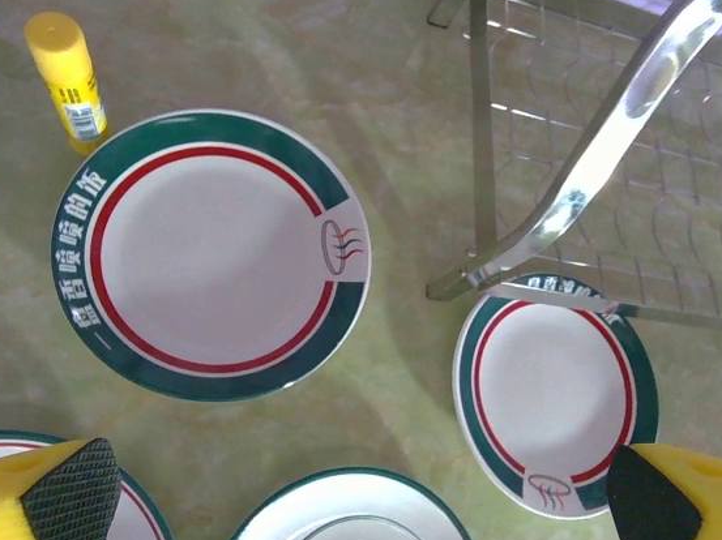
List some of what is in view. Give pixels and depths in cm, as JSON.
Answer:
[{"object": "smaller banded plate", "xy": [554, 401], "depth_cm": 39.4}, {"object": "yellow glue stick", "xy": [65, 73], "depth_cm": 26.8}]

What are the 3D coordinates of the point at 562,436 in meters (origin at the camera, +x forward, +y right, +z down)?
(0.388, 0.153, 0.127)

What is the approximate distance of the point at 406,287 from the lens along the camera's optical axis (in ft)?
1.28

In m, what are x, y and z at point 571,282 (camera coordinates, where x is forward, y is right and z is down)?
(0.418, 0.172, 0.010)

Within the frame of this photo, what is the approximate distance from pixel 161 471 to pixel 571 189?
0.28 metres

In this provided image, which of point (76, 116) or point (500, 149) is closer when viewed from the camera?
point (76, 116)

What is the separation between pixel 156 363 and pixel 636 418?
0.36 meters

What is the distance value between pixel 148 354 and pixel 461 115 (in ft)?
1.06

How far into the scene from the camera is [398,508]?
32.8cm

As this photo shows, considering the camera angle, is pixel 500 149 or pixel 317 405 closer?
pixel 317 405

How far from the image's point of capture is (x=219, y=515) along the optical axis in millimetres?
306

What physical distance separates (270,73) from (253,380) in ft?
0.79

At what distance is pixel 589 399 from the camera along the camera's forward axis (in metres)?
0.40

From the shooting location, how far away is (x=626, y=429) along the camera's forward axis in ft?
1.31

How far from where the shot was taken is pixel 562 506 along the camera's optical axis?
358mm

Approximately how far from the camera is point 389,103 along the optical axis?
0.43 metres

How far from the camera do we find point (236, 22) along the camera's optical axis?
0.41 metres

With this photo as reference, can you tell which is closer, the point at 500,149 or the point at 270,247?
the point at 270,247
